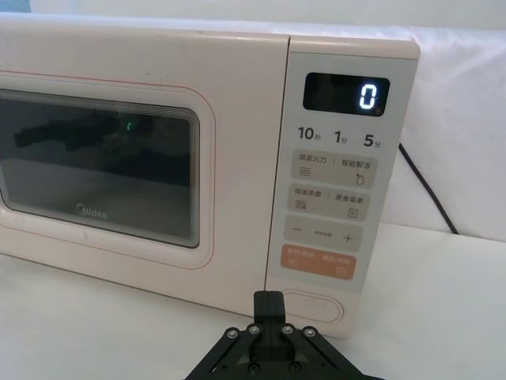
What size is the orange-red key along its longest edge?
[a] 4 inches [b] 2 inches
[b]
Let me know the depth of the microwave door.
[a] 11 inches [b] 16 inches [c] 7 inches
[a]
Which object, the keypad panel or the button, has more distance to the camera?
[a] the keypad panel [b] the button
[b]
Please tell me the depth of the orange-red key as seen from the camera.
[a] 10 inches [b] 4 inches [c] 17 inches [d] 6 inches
[a]
